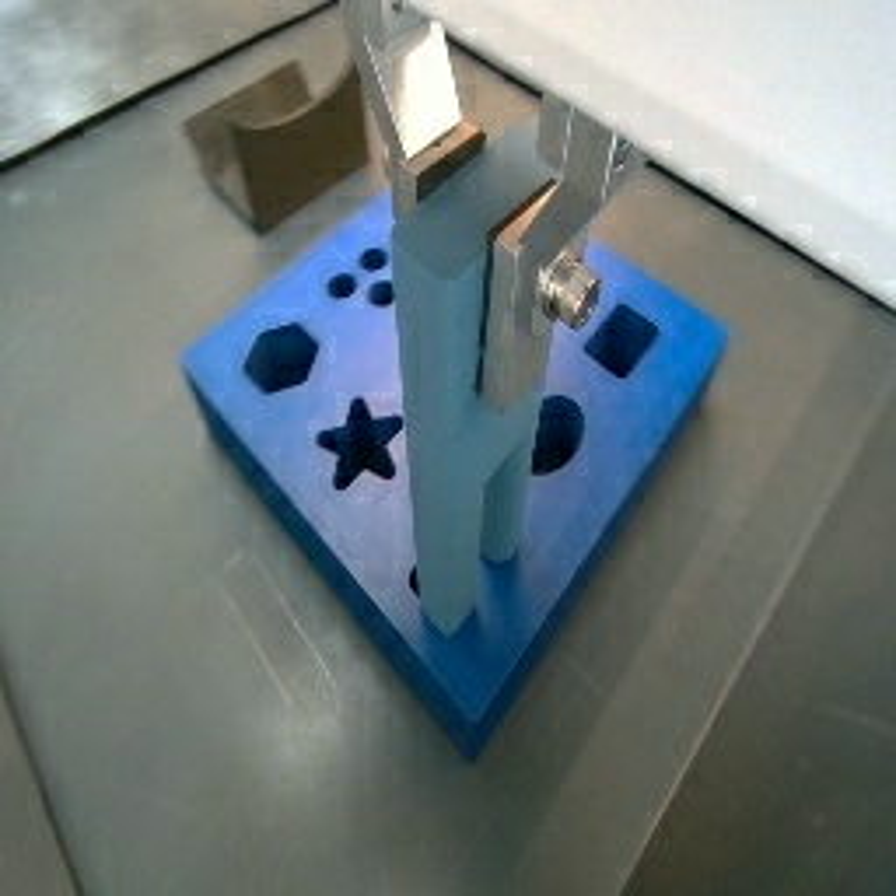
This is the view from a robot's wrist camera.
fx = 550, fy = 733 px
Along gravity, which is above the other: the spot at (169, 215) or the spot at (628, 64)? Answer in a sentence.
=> It's the spot at (628, 64).
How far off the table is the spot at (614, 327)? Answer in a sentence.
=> Its height is 3.8 cm.
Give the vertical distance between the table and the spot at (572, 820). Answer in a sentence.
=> It's 0.0 cm up.
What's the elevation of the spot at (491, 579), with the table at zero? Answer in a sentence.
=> It's 5.0 cm up.
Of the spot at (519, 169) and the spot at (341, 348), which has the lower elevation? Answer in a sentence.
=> The spot at (341, 348) is lower.
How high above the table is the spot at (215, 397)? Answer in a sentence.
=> It's 5.0 cm up.
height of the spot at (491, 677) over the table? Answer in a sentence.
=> Its height is 4.9 cm.
